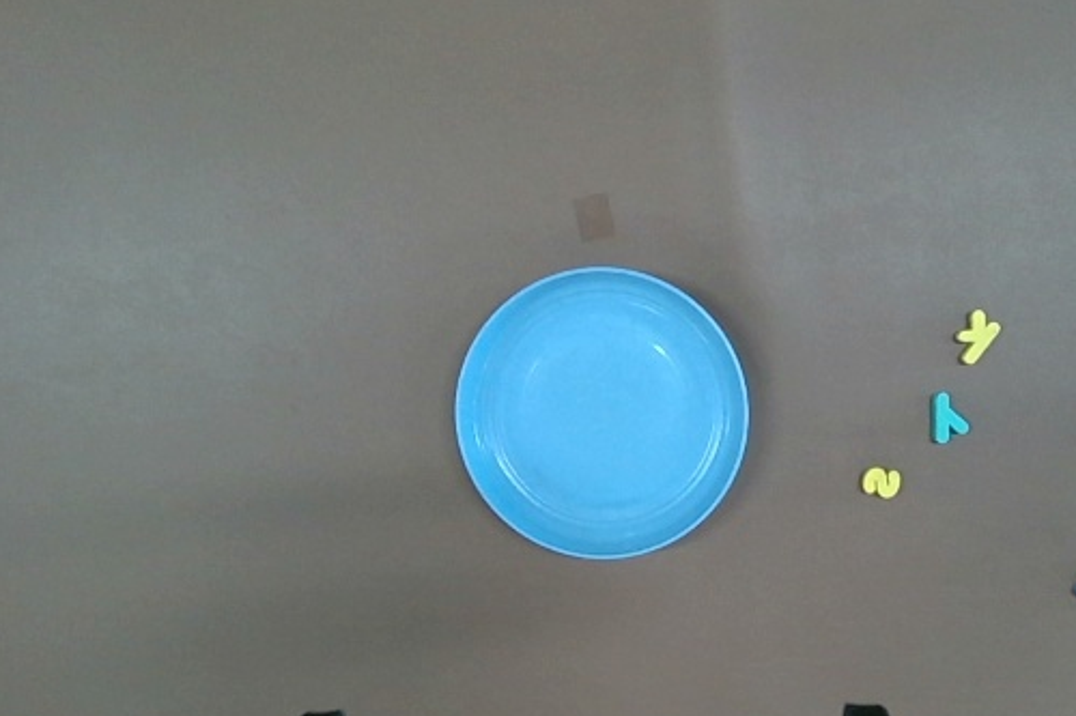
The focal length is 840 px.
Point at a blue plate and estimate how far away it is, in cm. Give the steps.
Pixel: (599, 401)
Opposite edges: (457, 412), (747, 412)
Apparent size = 747 - 457 = 290 px
True size ≈ 19.6 cm
Distance from the camera = focal length × true size / apparent size = 840 × 19.6 / 290 = 56.8 cm
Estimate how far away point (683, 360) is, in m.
0.572
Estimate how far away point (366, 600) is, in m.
0.602
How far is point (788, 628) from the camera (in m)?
0.597
